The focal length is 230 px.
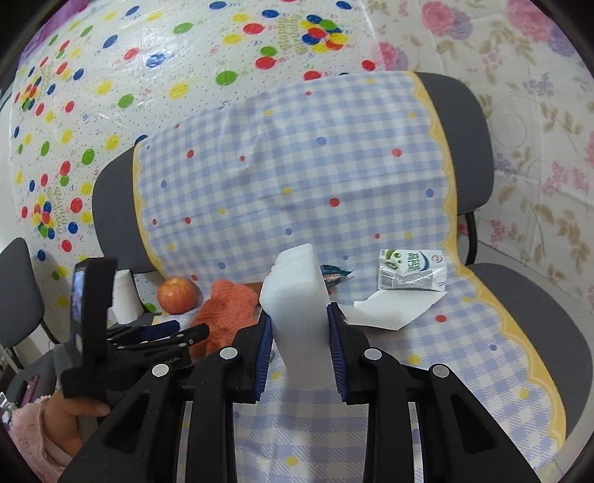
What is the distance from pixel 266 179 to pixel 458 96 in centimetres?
38.2

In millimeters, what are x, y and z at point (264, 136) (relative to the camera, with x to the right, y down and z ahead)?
(-55, -186, 327)

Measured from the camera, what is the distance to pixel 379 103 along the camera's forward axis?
0.30 metres

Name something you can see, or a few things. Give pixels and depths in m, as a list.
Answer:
- white foam block [297, 297]: 0.105 m
- checkered cloth [297, 178]: 0.338 m
- crushed milk carton [410, 270]: 0.307 m
- chair [479, 156]: 0.277 m

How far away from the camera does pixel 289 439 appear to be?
14.8cm

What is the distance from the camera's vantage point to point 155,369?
0.209ft

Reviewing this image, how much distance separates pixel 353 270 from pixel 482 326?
234mm

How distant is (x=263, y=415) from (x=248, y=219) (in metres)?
0.28

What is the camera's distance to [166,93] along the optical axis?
390mm

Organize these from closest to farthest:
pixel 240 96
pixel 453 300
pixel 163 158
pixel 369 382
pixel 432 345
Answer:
pixel 369 382 → pixel 432 345 → pixel 453 300 → pixel 163 158 → pixel 240 96

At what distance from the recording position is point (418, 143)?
0.974 feet

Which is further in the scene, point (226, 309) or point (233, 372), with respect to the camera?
point (226, 309)

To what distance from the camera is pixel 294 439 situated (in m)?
0.15

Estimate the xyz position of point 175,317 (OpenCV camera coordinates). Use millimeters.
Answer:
(-231, 119, 371)

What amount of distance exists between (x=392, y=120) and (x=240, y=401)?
1.274 feet

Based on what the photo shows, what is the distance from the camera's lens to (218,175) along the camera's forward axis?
1.096 feet

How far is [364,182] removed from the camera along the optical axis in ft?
1.08

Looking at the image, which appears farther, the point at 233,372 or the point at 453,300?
the point at 453,300
